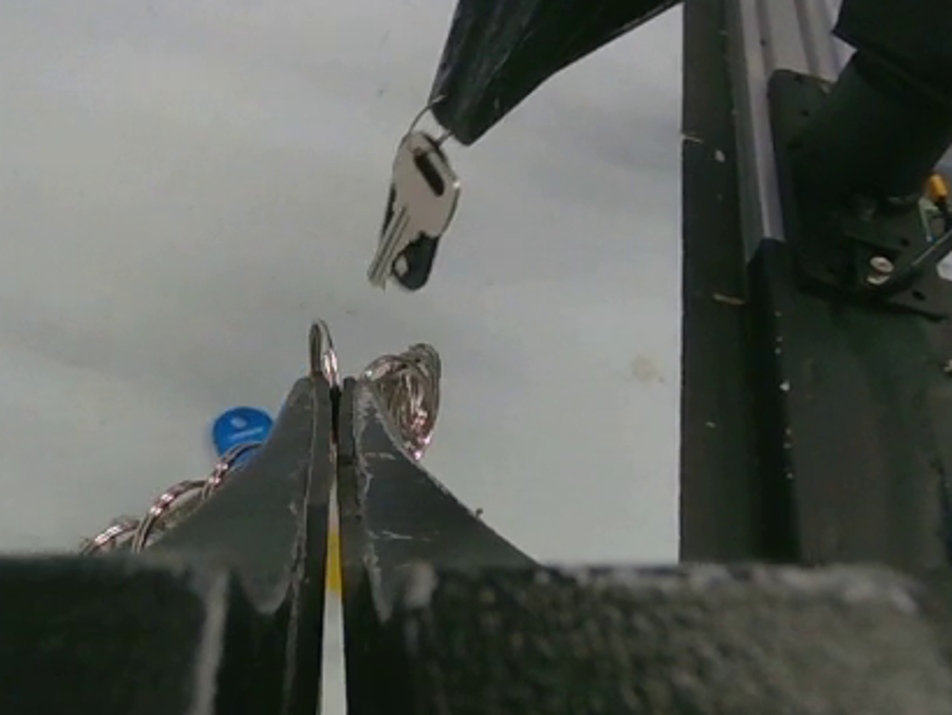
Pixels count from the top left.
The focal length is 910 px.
[INFO] the small silver key end-to-end length: 0.042 metres
[INFO] the small silver key camera range: 0.235 metres
